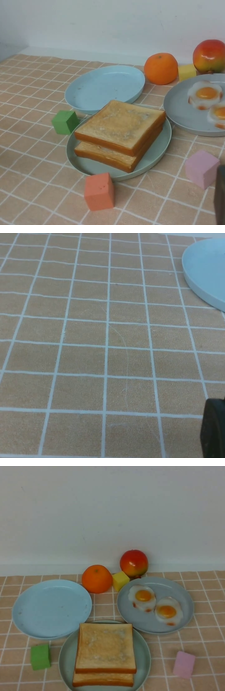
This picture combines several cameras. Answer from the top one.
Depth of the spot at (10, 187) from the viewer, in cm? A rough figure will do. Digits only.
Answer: 50
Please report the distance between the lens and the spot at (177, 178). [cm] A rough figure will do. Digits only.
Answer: 42
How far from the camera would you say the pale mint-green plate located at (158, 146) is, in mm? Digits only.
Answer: 482
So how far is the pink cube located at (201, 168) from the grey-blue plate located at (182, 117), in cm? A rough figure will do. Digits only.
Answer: 16
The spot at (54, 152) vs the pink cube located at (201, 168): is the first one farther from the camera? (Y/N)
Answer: Y
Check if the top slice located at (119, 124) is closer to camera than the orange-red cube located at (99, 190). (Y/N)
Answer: N
